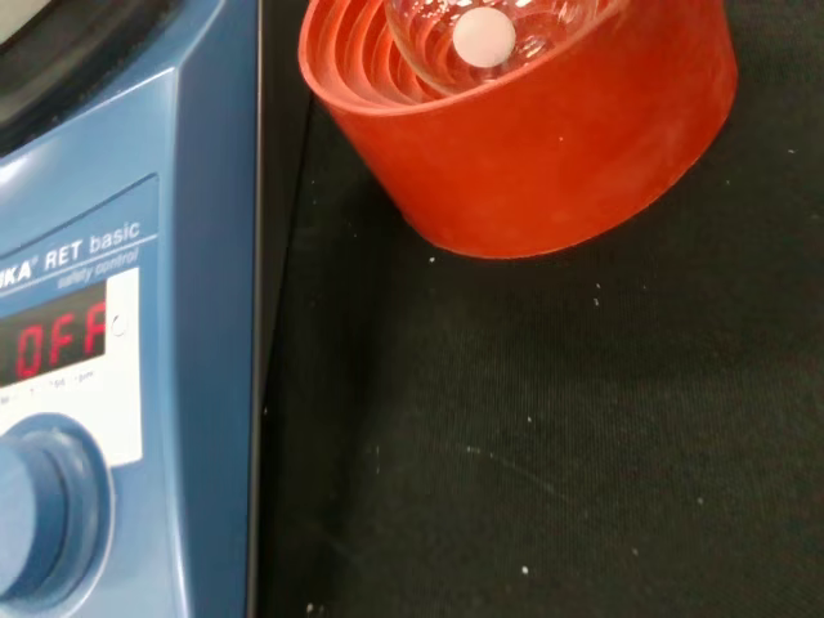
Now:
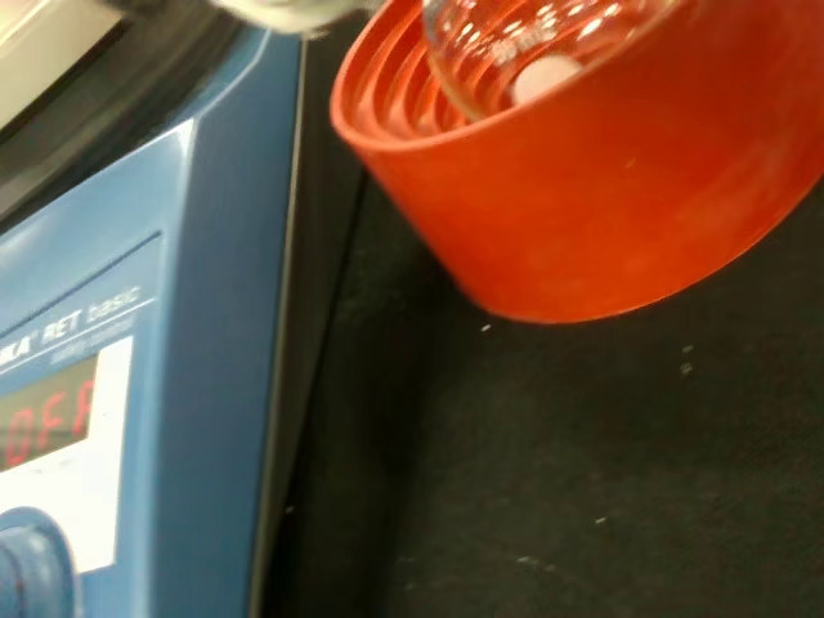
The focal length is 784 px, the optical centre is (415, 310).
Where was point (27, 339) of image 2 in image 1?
[28, 263]
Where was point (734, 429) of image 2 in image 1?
[632, 350]
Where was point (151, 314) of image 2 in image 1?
[154, 250]
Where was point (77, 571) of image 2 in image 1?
[107, 464]
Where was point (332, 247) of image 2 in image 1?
[288, 179]
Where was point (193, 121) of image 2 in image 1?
[176, 67]
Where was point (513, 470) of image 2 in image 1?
[458, 380]
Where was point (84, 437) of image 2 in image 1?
[100, 354]
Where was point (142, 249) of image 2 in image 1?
[138, 188]
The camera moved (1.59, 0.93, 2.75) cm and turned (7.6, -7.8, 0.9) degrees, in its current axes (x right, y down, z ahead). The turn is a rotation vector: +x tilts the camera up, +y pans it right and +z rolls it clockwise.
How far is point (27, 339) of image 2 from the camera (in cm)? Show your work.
In image 1: (28, 263)
Lens distortion: small
With the camera's turn undone = (28, 263) rotated by (-7.6, 7.8, -0.9) degrees = (153, 372)
Shift in x = 153 - 27 = 126 px
Pixels from centre = 153 - 415 = -262 px
Depth = (focal length * move right - pixels from centre * move ahead) / shift = (784 * 1.59 - (-262) * 2.75) / 126 = (1246.56 - (-720.5)) / 126 = 1967.06 / 126 = 15.6 cm
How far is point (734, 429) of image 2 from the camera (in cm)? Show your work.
In image 1: (632, 350)
Lens distortion: small
With the camera's turn undone = (632, 350) rotated by (-7.6, 7.8, -0.9) degrees = (758, 456)
Shift in y = 456 - 429 = 27 px
Pixels from centre = 456 - 310 = 146 px
Depth = (focal length * move down - pixels from centre * move ahead) / shift = (784 * 0.93 - 146 * 2.75) / 27 = (729.12 - 401.5) / 27 = 327.62 / 27 = 12.1 cm
